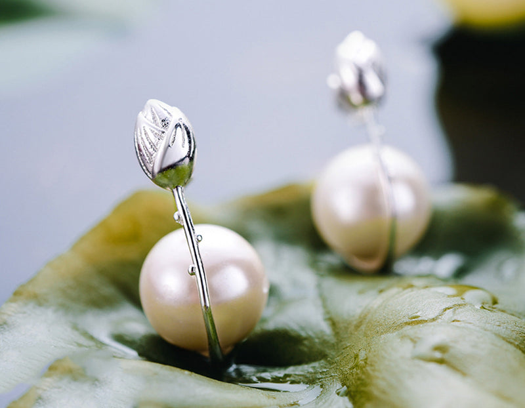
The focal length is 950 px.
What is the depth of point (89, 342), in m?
0.074
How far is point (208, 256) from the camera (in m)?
0.074
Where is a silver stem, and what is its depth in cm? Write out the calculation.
Pixel: (199, 275)
Endpoints: (178, 185), (218, 363)
Size in the image = √((218 − 178)² + (363 − 185)²) = 182 px
Real size ≈ 1.4 cm
Depth = focal length × real size / size in the image = 950 × 1.4 / 182 = 7.3 cm
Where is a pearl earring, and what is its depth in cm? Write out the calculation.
Pixel: (213, 243)
Endpoints: (152, 99), (221, 361)
Size in the image = √((221 − 152)² + (361 − 99)²) = 271 px
Real size ≈ 2.1 cm
Depth = focal length × real size / size in the image = 950 × 2.1 / 271 = 7.4 cm
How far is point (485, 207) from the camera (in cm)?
9.4
